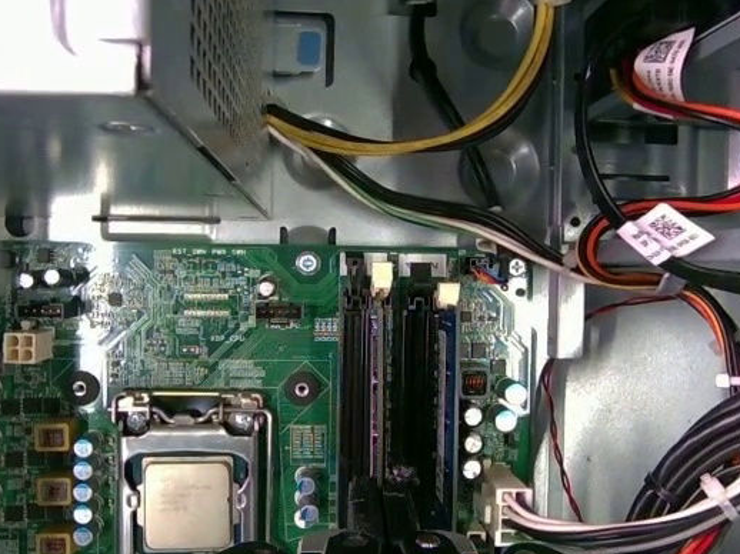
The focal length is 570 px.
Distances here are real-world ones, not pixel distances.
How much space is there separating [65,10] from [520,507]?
17.6 cm

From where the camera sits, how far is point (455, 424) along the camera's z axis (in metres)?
0.176

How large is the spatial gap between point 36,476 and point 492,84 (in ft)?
0.692

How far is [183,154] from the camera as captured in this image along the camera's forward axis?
0.081 m

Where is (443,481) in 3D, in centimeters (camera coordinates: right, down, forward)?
(2.4, 6.6, 18.3)

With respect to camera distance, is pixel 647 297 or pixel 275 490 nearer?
pixel 275 490

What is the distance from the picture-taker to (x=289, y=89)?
203mm

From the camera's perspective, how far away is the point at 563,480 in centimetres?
21.2

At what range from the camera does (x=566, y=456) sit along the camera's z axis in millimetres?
219

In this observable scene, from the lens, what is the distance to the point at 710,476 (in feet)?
0.504

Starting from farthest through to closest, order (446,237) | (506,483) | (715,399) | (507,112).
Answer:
(715,399) → (446,237) → (506,483) → (507,112)

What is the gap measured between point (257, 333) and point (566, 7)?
0.160 m

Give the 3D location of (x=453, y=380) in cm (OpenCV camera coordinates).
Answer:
(2.6, 3.2, 17.7)

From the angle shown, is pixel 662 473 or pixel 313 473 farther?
pixel 313 473

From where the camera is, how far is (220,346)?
0.192 m

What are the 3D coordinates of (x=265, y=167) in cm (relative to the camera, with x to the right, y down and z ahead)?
(-3.2, -3.3, 17.2)

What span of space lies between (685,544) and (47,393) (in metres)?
0.200

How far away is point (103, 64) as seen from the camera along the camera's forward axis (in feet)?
0.167

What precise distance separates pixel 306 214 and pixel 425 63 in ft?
0.229

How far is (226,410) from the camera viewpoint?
7.49 inches

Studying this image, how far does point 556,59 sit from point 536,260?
0.077 m

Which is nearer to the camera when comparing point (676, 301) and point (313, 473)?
point (313, 473)

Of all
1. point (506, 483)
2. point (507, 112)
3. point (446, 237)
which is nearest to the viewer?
point (507, 112)
